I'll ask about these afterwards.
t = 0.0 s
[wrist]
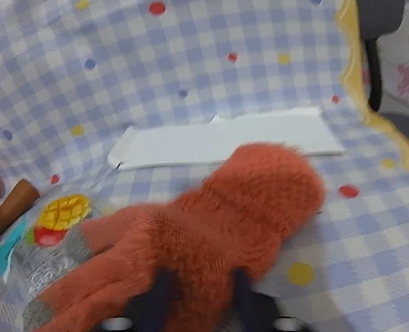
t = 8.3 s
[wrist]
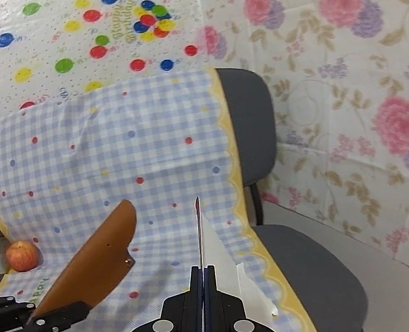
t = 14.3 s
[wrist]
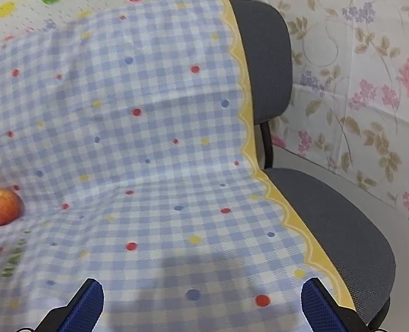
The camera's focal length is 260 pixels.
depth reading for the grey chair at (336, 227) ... 12.5 inches
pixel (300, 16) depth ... 19.7 inches
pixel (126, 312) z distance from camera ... 8.7 inches
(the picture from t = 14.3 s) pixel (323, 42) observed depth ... 18.9 inches
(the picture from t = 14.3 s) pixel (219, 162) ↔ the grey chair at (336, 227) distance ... 10.2 inches
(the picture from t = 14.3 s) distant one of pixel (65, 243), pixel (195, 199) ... Pixel (195, 199)
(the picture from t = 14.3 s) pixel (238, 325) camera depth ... 8.3 inches
